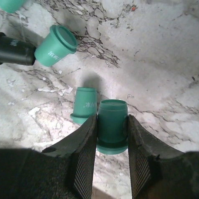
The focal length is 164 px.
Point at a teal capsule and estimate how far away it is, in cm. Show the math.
Location: (111, 133)
Edges: (112, 99), (112, 154)
Apparent size = 154 - 99 = 55 px
True size ≈ 4.7 cm
Distance = focal length × true size / apparent size = 164 × 4.7 / 55 = 14.0 cm
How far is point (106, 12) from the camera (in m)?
0.191
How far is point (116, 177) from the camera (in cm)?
25.6
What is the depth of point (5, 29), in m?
0.196
